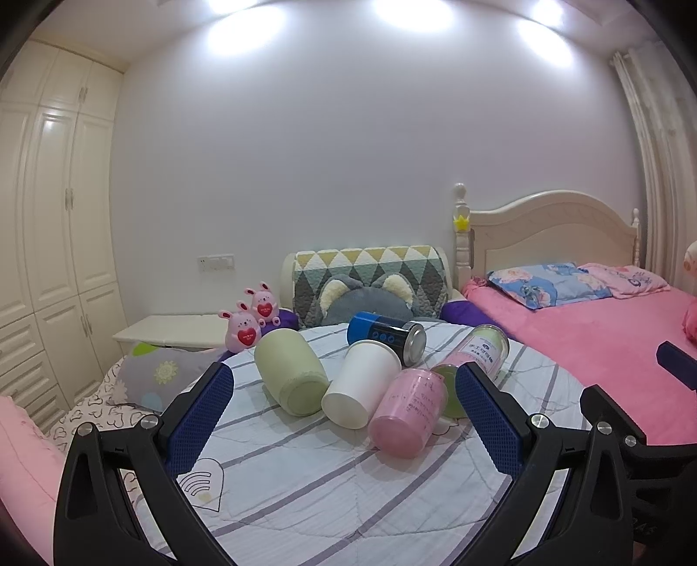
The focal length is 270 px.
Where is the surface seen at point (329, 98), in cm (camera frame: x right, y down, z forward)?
(-6.6, -93.2, 109.8)

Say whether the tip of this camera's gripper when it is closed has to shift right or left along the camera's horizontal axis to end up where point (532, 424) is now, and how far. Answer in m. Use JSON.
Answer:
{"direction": "right", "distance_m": 0.060}

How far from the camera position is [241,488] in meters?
0.169

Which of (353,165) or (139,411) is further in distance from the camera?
(353,165)

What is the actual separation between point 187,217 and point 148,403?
1.000m

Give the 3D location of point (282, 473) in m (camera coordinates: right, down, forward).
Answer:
(-0.053, 0.165, 0.192)

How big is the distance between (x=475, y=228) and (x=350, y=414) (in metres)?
1.205

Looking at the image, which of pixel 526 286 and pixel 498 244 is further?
pixel 498 244

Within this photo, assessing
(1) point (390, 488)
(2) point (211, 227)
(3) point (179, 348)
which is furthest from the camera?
(2) point (211, 227)

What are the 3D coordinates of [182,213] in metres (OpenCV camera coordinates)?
(-0.909, -0.416, 1.292)

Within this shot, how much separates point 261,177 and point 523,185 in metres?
1.384

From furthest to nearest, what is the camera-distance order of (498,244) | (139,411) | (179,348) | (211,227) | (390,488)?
(211,227)
(498,244)
(179,348)
(139,411)
(390,488)

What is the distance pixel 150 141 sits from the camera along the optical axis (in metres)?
1.179

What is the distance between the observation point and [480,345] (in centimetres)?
27.7

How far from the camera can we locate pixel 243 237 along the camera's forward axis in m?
1.310

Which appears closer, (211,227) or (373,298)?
(373,298)

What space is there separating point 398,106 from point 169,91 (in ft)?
4.623

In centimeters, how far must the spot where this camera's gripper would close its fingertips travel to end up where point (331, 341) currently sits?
34.1

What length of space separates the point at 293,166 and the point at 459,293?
3.229ft

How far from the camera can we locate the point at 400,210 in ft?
4.023

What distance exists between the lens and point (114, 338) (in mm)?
1112

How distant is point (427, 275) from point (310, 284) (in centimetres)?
49.3

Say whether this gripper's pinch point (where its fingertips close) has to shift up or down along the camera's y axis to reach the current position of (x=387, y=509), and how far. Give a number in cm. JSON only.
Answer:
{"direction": "down", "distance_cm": 13.5}

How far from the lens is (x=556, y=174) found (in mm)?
1091

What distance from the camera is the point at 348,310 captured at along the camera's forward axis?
38.62 inches

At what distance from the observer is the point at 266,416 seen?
0.897ft

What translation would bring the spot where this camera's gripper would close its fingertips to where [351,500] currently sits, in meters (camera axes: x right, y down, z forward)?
(0.008, 0.134, 0.031)
